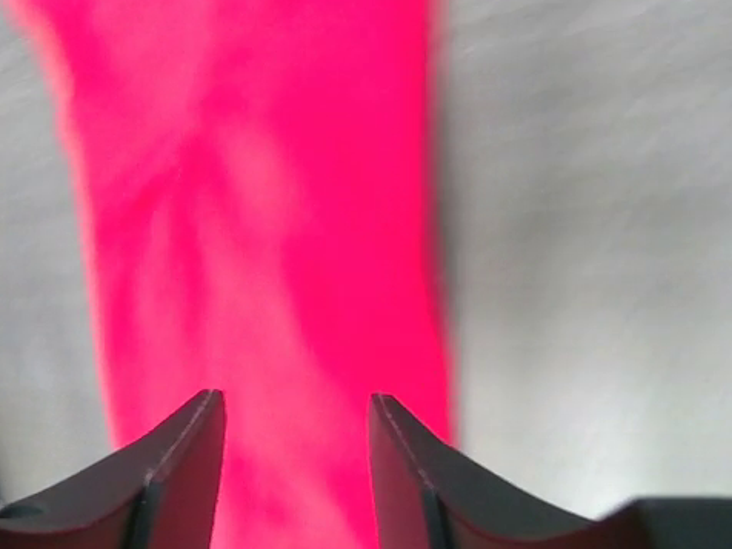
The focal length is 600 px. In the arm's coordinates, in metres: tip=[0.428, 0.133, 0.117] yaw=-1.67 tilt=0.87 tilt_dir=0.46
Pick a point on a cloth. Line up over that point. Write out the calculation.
Cloth: at (245, 103)
Spot straight below the gripper: (432, 344)
Gap right in the image: about -0.082 m
Gap up in the image: about 0.093 m
Image right, in the arm's axes = (cos(yaw), sin(yaw)) = (cos(-1.67), sin(-1.67)) = (-0.099, -0.995)
Image up, in the arm's axes = (-sin(yaw), cos(yaw)) = (0.995, -0.099)
Move = gap right * image right + gap up * image up = -0.082 * (-0.099, -0.995) + 0.093 * (0.995, -0.099) = (0.101, 0.072) m
Target = tip + move = (0.428, 0.133) + (0.101, 0.072) = (0.529, 0.205) m
Length of the move = sqrt(0.101^2 + 0.072^2) = 0.124 m
Lined up before the move (within 0.02 m)? 0.124 >= 0.02, so no
